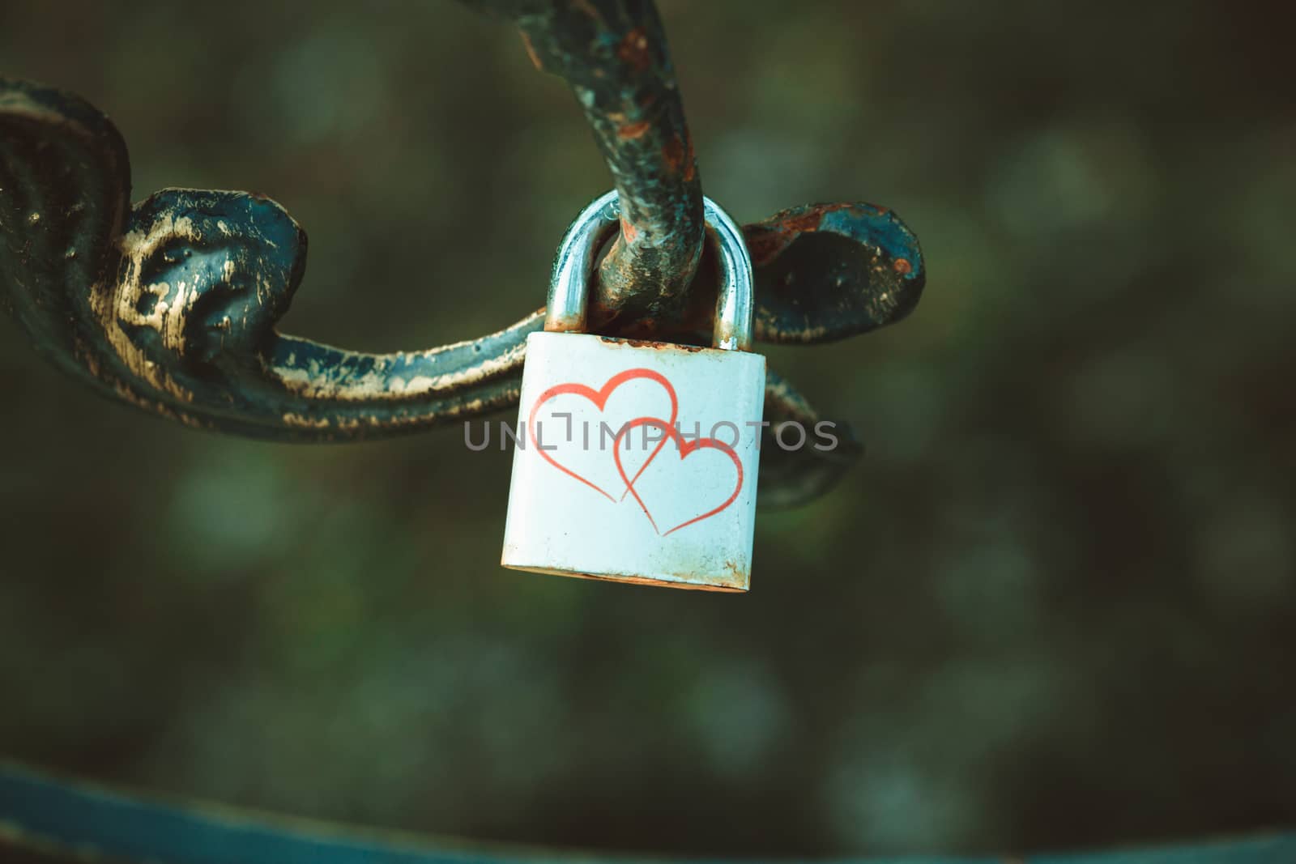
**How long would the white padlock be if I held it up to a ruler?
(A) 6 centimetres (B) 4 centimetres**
A

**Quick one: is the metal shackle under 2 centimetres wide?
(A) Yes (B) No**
B

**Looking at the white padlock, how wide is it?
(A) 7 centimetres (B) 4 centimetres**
B

